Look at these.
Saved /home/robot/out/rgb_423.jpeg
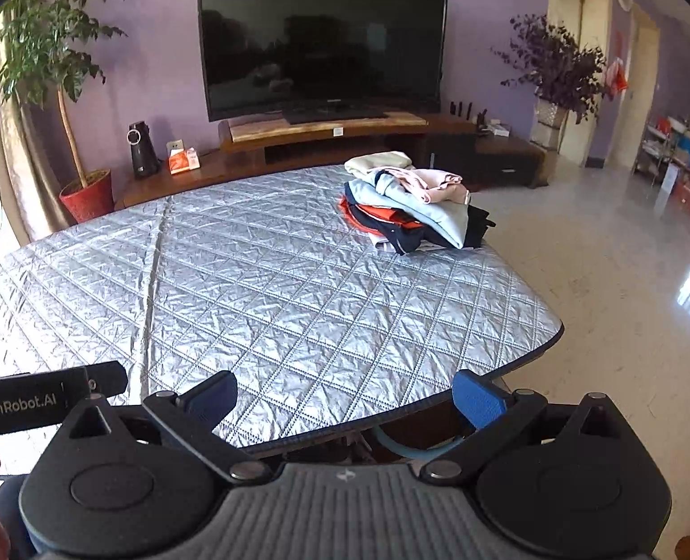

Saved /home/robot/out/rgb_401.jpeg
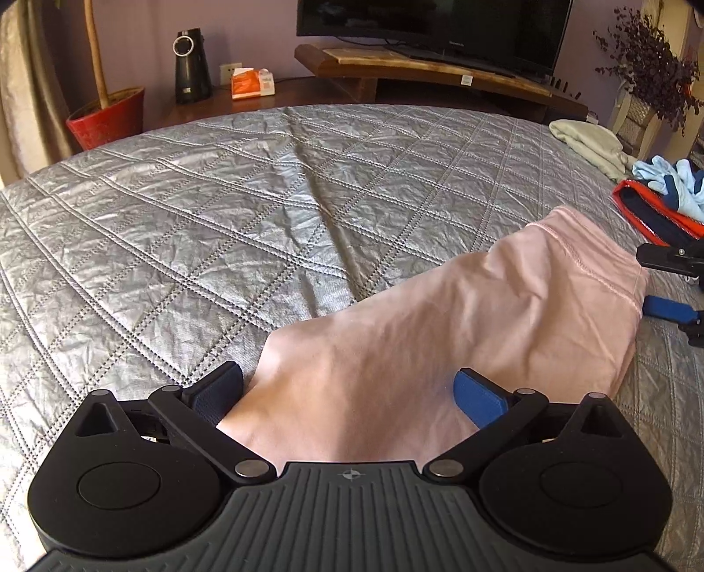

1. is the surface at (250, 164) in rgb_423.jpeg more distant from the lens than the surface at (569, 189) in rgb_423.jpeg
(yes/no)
No
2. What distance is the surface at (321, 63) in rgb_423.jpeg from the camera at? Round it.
Close to 107 centimeters.
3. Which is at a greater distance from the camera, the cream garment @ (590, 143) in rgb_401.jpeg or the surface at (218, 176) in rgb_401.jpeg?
That would be the cream garment @ (590, 143) in rgb_401.jpeg.
